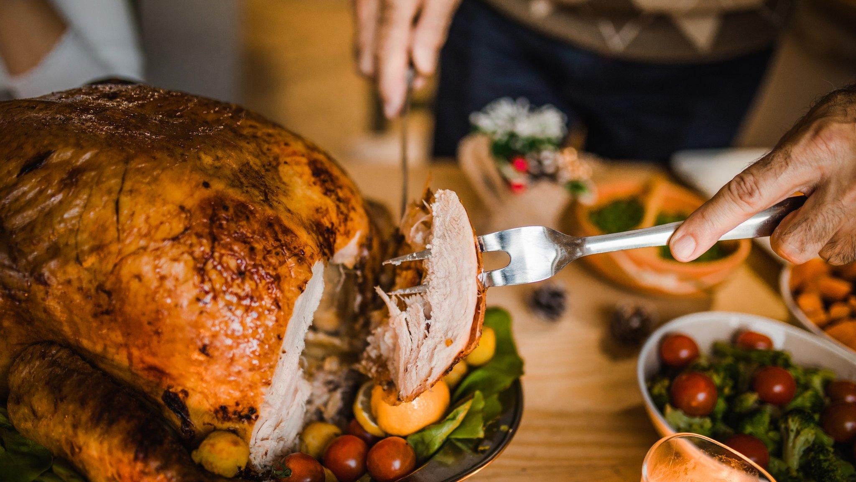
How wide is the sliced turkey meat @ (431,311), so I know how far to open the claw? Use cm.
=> About 6cm across.
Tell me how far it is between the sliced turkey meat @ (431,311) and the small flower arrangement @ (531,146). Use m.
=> It's about 0.31m.
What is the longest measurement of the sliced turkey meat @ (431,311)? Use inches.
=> That's around 5in.
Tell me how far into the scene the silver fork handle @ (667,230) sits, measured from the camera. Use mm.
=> I'd say 384mm.
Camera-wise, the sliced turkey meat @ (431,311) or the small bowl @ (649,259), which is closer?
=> Closer: the sliced turkey meat
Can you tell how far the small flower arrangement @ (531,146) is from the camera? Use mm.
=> Somewhere near 647mm.
